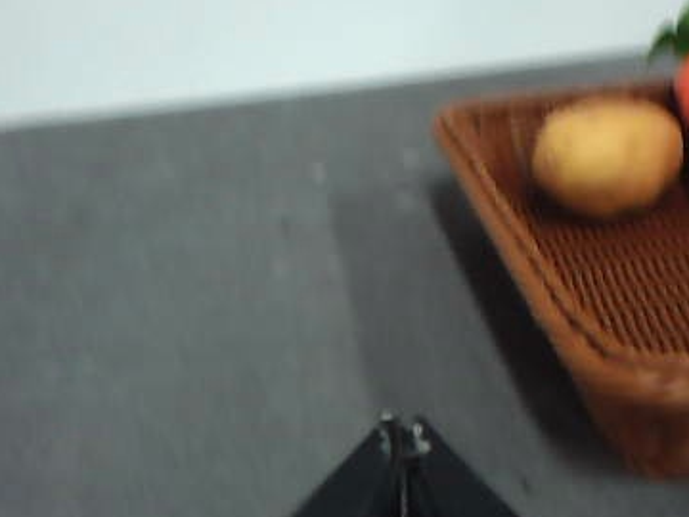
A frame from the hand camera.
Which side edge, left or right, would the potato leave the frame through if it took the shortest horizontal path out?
right

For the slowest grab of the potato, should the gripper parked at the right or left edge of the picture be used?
left

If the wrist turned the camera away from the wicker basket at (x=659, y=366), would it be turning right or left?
left

